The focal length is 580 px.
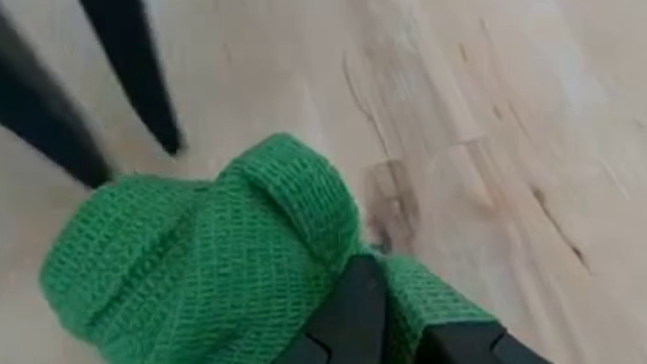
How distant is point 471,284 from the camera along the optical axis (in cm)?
14.7

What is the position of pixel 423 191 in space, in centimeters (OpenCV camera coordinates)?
(2.7, 0.3, 15.6)

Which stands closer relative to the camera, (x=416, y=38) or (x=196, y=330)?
(x=196, y=330)

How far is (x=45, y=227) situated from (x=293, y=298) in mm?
78

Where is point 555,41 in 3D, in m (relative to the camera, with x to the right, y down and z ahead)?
(0.072, -0.043, 0.178)

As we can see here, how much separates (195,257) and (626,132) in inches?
5.19

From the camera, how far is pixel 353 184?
0.156 meters

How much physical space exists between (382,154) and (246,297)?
2.83 inches

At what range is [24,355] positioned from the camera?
0.134 m

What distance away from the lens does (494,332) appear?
7.3cm

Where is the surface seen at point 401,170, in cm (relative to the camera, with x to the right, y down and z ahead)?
(2.2, -0.3, 15.8)

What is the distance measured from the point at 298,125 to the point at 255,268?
0.221 ft

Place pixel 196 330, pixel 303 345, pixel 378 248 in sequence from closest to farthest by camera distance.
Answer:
pixel 303 345 < pixel 196 330 < pixel 378 248

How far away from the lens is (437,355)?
7.3 centimetres

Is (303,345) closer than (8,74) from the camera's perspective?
Yes

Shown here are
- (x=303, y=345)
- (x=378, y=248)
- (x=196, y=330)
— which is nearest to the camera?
(x=303, y=345)

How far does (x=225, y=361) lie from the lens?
0.327ft

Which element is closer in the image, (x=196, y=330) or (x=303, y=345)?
(x=303, y=345)

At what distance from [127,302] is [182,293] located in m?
0.012

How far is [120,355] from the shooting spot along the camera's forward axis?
10.6cm

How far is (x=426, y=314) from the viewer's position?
0.263ft

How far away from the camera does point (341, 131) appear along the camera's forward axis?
0.530 feet

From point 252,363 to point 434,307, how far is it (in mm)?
35
